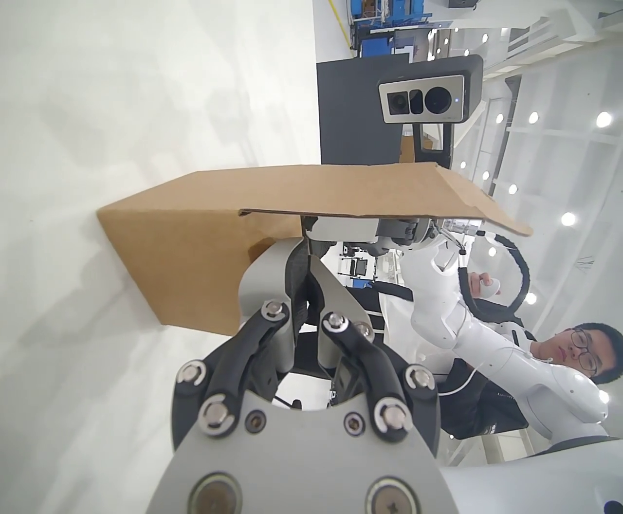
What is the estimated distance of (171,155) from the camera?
0.150 m

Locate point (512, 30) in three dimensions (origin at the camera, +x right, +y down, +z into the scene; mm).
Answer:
(5462, -6021, 5226)

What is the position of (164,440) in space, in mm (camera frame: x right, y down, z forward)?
(-99, 128, 157)

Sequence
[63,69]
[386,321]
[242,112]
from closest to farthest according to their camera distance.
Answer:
[63,69] → [242,112] → [386,321]

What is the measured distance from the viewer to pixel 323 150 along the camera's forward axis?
1013mm

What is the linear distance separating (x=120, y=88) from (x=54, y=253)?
0.090 meters

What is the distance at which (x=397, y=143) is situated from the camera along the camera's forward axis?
94.8cm

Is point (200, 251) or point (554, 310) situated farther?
point (554, 310)

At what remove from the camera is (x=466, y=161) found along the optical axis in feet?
21.878

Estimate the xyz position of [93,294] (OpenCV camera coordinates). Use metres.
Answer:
(-0.105, 0.017, 0.111)

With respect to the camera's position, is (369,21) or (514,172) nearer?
(369,21)

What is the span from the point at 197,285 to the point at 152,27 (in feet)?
0.508

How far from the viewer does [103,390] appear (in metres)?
0.117

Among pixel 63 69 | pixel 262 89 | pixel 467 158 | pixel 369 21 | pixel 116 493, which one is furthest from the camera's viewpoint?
pixel 467 158

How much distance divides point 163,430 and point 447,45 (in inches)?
358.42

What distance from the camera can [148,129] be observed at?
13.2 cm

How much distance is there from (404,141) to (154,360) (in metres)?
1.171

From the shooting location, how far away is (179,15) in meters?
0.141

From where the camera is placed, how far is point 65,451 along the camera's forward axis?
0.321 feet

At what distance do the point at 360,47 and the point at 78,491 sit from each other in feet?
25.939

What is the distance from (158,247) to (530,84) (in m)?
9.026

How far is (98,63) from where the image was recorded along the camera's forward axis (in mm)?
101

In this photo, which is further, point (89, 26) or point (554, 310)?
point (554, 310)
